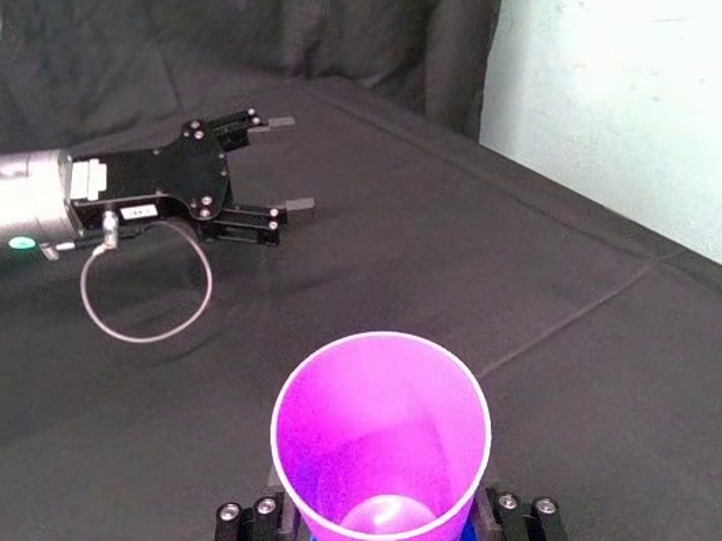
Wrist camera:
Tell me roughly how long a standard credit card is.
About 8.6 centimetres
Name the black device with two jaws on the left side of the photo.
A robot gripper
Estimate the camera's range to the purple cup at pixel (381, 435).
181 millimetres or so.
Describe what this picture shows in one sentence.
A bright pink-purple cup is held by a gripper at the bottom of the view, with a second robot gripper at the left above a dark cloth-covered surface.
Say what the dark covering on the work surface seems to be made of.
It seems to be made of fabric.
